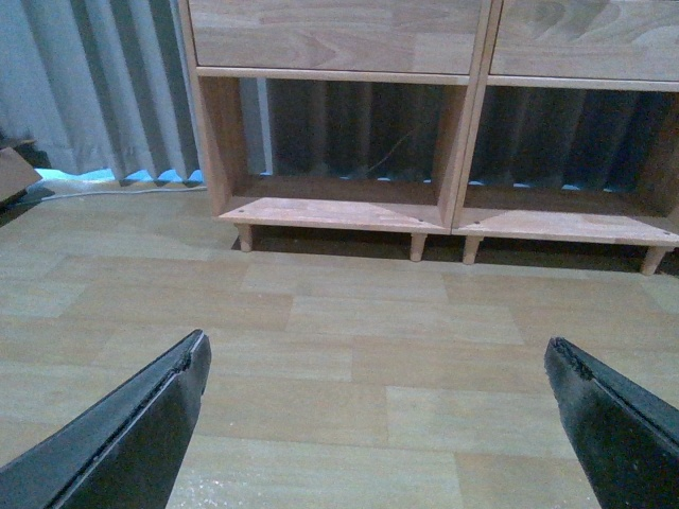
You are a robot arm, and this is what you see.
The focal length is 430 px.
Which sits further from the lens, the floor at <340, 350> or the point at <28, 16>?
The point at <28, 16>
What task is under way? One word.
Unclear
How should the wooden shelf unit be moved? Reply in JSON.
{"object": "wooden shelf unit", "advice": "lift it with help rather than dragging it on its short legs"}
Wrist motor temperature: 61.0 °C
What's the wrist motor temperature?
The wrist motor is at 61.0 °C.
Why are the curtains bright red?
They're blue-grey, not red.
